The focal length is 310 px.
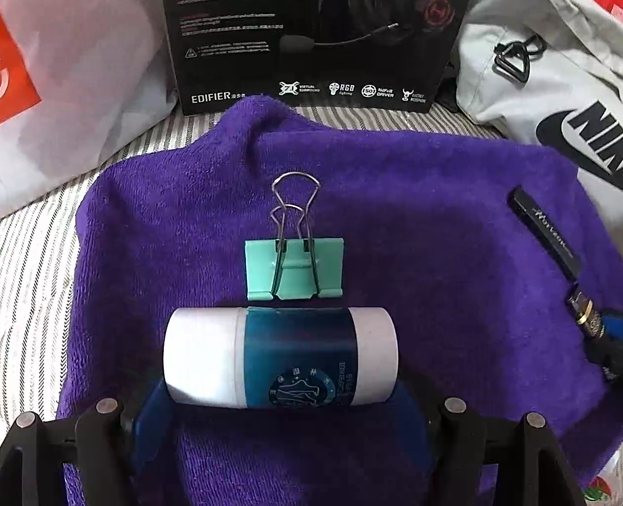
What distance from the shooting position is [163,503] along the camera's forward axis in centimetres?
7.5

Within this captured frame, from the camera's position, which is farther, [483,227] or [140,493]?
[483,227]

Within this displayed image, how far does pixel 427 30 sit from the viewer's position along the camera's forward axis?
0.168m

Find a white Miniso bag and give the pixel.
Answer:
[10, 68]

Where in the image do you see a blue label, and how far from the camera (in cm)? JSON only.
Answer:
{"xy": [279, 357], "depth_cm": 8.7}

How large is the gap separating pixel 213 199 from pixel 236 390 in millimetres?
89

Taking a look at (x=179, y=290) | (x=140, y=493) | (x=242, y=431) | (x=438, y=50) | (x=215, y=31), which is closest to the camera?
(x=140, y=493)

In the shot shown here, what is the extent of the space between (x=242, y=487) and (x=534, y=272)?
0.657ft

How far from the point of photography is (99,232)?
10.8cm

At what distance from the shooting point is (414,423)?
0.074 m

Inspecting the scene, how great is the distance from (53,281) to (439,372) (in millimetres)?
208

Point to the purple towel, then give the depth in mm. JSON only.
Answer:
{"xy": [408, 197], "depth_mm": 171}

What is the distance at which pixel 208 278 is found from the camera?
133 millimetres

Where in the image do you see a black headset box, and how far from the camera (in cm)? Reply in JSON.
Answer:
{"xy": [314, 10], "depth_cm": 14.9}

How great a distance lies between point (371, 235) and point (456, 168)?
0.077 m

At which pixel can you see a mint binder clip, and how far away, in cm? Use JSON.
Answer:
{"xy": [294, 267], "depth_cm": 12.6}

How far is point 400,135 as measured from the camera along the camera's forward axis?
0.154m

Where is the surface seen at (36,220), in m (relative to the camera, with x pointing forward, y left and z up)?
(0.143, 0.185, 0.025)

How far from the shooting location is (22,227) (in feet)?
0.456

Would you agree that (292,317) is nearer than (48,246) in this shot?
Yes

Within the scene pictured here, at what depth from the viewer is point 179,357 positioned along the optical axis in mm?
84

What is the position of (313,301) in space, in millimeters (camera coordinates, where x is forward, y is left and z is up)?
(133, -1, -21)
